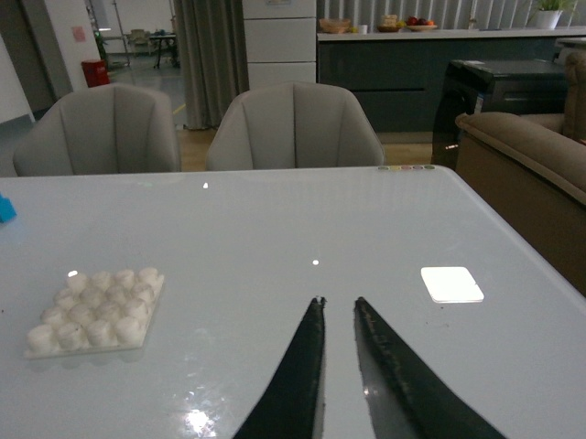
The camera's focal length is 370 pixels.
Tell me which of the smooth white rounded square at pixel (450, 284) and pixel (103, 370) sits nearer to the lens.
pixel (103, 370)
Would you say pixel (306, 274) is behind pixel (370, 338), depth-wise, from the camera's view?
yes
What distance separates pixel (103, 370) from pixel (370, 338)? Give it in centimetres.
about 40.4cm
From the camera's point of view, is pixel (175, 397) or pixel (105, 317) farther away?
pixel (105, 317)
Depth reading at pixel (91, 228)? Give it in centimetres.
about 66.9cm
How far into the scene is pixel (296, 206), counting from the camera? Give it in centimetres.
about 73.1cm
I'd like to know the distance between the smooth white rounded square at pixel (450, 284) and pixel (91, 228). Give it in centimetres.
about 62.0cm
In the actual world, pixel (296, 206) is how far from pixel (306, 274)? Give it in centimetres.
about 22.6cm
